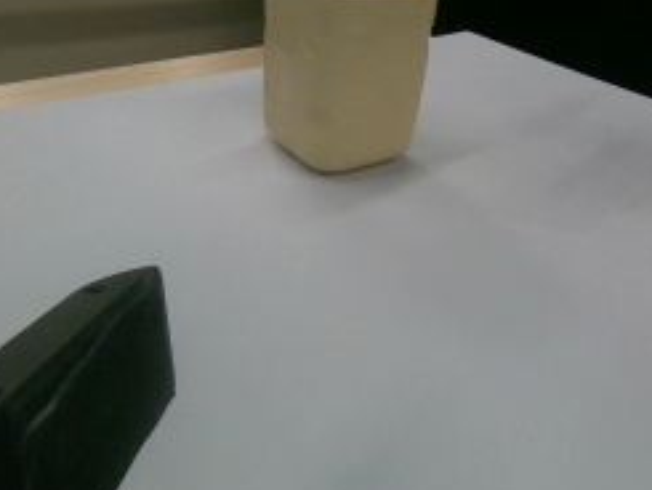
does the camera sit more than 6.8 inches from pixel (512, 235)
yep
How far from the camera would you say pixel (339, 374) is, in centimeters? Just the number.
23.4
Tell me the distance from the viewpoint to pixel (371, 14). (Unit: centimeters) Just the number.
31.0
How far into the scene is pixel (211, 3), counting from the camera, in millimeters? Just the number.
1663
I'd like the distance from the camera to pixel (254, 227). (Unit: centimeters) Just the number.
31.3
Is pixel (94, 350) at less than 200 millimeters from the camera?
yep
